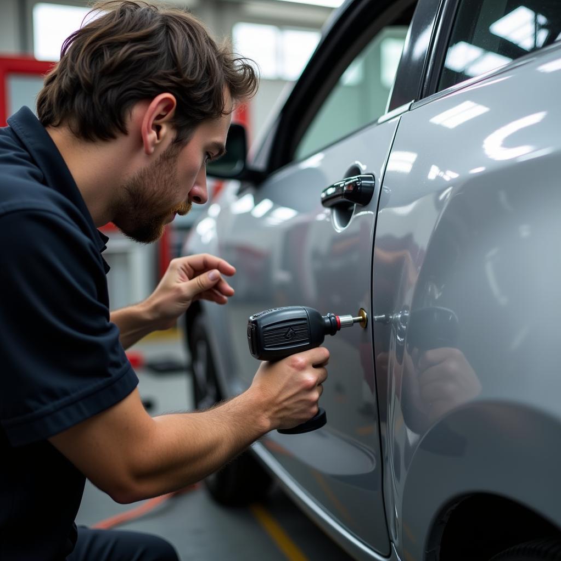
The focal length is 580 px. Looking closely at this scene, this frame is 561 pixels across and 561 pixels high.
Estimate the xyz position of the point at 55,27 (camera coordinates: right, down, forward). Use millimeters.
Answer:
(-2772, -3125, 7172)

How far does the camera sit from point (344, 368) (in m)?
1.17

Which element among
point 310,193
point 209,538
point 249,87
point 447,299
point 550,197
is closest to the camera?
point 550,197

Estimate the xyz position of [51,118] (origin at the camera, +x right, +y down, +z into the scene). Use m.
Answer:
(-0.41, -0.29, 1.04)

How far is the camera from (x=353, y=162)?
1201 millimetres

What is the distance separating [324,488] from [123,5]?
1093 mm

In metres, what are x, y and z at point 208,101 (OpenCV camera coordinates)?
(-0.13, -0.33, 1.06)

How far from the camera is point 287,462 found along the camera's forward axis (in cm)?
158

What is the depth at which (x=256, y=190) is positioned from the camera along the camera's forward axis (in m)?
1.90

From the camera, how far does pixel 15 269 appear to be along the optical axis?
75 centimetres

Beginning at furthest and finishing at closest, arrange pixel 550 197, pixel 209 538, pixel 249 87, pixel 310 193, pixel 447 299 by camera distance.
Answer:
pixel 209 538 > pixel 310 193 > pixel 249 87 > pixel 447 299 > pixel 550 197

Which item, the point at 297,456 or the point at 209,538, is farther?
the point at 209,538

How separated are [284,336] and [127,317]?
642mm

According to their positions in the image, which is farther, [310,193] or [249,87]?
[310,193]

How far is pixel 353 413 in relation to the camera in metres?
1.16

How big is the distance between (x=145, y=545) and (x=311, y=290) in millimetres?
657

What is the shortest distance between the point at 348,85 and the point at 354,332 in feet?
13.5

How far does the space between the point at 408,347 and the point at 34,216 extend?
58 centimetres

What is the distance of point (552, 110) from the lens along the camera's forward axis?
0.73m

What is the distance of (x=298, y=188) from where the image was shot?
152 cm

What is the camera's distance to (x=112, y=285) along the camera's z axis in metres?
6.22

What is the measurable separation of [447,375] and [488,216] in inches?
9.1

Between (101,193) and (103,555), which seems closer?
(101,193)
